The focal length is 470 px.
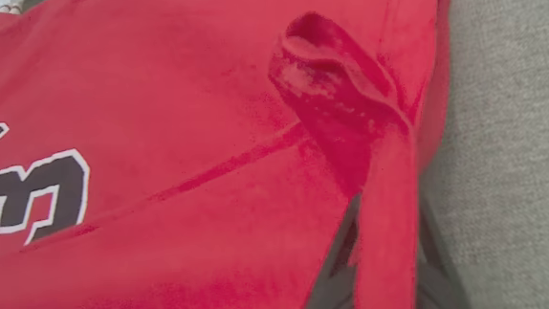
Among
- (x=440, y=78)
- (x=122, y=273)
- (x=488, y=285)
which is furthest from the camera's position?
(x=122, y=273)

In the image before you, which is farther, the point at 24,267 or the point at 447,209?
the point at 24,267

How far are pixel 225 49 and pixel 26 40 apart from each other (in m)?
0.16

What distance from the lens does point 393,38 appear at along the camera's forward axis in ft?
0.44

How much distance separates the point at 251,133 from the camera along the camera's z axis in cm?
15.8

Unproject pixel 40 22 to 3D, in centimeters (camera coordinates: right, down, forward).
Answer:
(-12.7, -7.3, 29.3)

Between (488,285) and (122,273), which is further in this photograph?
(122,273)

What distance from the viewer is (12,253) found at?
0.625 feet

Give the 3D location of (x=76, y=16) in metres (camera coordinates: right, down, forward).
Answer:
(-0.101, -0.071, 0.270)

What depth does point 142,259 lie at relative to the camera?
15.2 centimetres

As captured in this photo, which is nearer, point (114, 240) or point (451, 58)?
point (451, 58)

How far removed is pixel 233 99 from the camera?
17.1cm

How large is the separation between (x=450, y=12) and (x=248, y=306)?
4.09 inches

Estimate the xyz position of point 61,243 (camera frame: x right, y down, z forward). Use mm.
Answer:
(-71, 30, 178)

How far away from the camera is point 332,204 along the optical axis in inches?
5.00

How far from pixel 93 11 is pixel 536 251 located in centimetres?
24.1

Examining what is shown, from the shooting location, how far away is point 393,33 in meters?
0.14

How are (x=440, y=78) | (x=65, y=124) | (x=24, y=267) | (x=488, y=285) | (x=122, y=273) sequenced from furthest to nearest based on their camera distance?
1. (x=65, y=124)
2. (x=24, y=267)
3. (x=122, y=273)
4. (x=440, y=78)
5. (x=488, y=285)

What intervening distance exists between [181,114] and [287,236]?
74 mm

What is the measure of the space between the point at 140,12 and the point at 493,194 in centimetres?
18.6

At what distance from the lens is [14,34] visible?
1.014ft

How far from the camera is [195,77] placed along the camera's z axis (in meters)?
0.19

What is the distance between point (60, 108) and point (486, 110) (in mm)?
184
